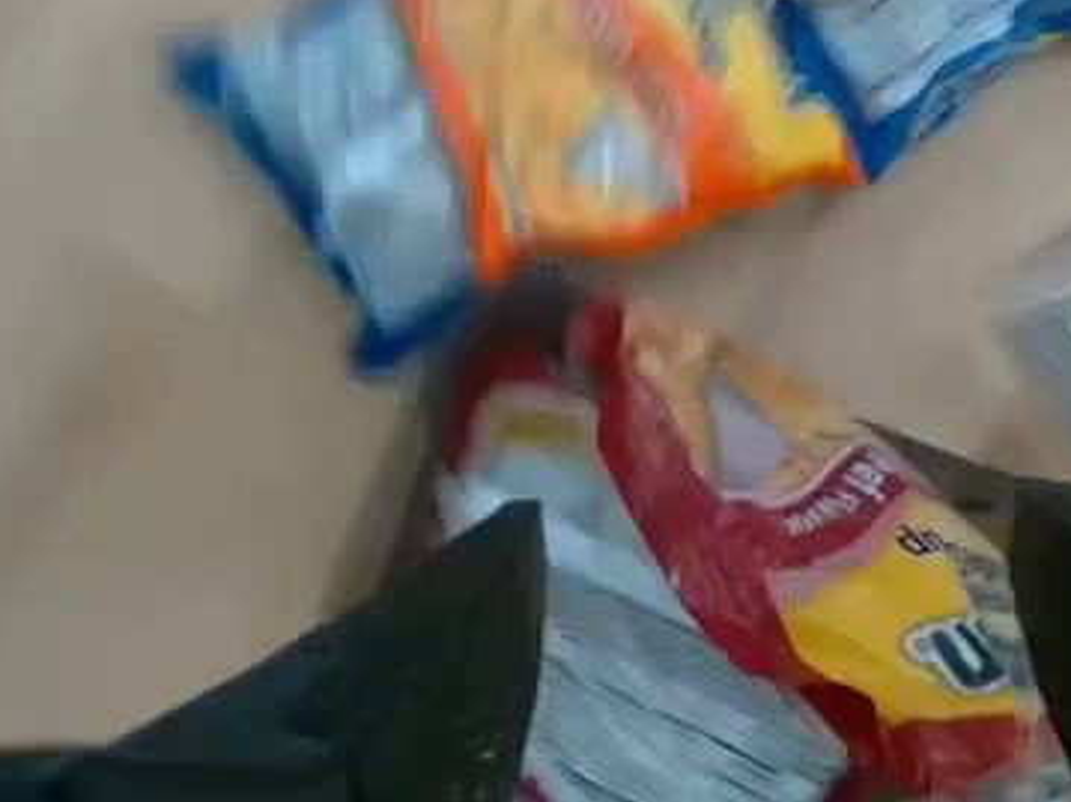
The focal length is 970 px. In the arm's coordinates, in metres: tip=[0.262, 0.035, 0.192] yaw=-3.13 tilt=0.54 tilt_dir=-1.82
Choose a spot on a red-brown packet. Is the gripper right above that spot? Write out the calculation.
Red-brown packet: pixel (753, 594)
Going straight down, the gripper lands at: (654, 553)
Gap right in the picture ≈ 0.020 m
Gap up in the picture ≈ -0.008 m
Picture right, in the arm's axes = (cos(yaw), sin(yaw)) = (cos(-3.13), sin(-3.13)) = (-1.000, -0.012)
Picture up, in the arm's axes = (-sin(yaw), cos(yaw)) = (0.012, -1.000)
Move = gap right × picture right + gap up × picture up = 0.020 × (-1.000, -0.012) + (-0.008) × (0.012, -1.000) = (-0.020, 0.008) m
Goal = tip + move = (0.262, 0.035) + (-0.020, 0.008) = (0.242, 0.043) m
Distance to move = √((-0.020)² + 0.008²) = 0.022 m
Lined up (within 0.02 m)? 0.022 ≥ 0.02, so no
